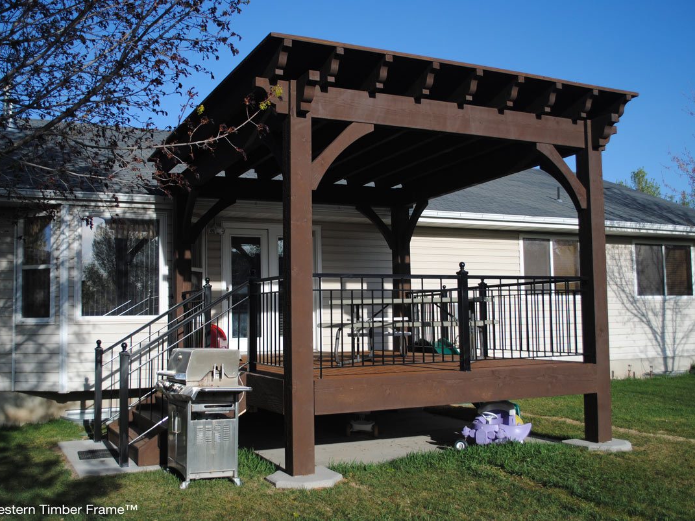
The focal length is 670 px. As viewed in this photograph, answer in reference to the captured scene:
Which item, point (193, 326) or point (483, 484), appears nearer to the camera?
point (483, 484)

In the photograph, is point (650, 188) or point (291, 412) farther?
point (650, 188)

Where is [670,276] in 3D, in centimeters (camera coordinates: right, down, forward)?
(701, 34, 1463)

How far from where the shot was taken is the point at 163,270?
9645mm

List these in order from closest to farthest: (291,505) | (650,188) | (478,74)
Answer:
(291,505) → (478,74) → (650,188)

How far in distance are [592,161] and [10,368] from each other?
7917 mm

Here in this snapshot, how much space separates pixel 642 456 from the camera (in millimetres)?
6837

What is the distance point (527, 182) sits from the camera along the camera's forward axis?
53.0 ft

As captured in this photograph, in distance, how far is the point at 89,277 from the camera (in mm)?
9289

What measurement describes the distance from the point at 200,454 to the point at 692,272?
12.7 m

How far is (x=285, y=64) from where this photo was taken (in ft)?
19.2

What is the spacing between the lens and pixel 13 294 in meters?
9.07

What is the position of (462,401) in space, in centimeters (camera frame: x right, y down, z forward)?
(117, 145, 686)

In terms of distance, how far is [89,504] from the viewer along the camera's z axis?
17.3 feet

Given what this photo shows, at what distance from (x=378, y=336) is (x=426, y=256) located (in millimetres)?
1749

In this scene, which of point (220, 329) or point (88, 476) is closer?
point (88, 476)

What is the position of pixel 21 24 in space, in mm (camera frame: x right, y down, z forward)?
(-3055, -2211, 6218)

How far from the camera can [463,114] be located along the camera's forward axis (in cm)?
702

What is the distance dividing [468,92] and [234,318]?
17.6 feet

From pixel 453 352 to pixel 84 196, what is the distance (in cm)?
553

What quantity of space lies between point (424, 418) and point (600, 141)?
4.54m

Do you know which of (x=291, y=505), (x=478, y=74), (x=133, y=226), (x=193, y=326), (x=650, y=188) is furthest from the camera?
(x=650, y=188)

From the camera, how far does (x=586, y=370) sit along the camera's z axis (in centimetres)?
745
